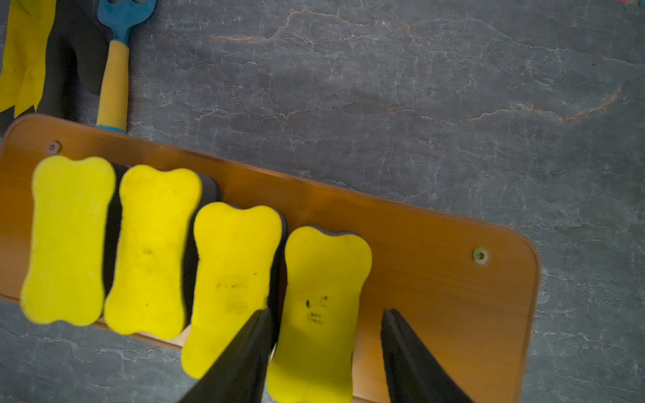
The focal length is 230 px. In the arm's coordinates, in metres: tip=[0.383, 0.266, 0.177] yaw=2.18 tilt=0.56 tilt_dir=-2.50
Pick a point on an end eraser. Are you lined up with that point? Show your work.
End eraser: at (325, 265)
Where the gripper would land: (325, 325)
Gap right in the image ≈ -0.001 m
Gap up in the image ≈ 0.024 m
Image right, in the arm's axes = (cos(yaw), sin(yaw)) = (cos(2.18), sin(2.18)) = (-0.572, 0.820)
Image up, in the arm's axes = (-sin(yaw), cos(yaw)) = (-0.820, -0.572)
Move = gap right * image right + gap up * image up = -0.001 * (-0.572, 0.820) + 0.024 * (-0.820, -0.572) = (-0.019, -0.015) m
Goal = tip + move = (0.383, 0.266) + (-0.019, -0.015) = (0.364, 0.251) m
Length of the move = sqrt((-0.019)^2 + (-0.015)^2) = 0.024 m
Lined up (within 0.02 m)? 0.024 >= 0.02, so no
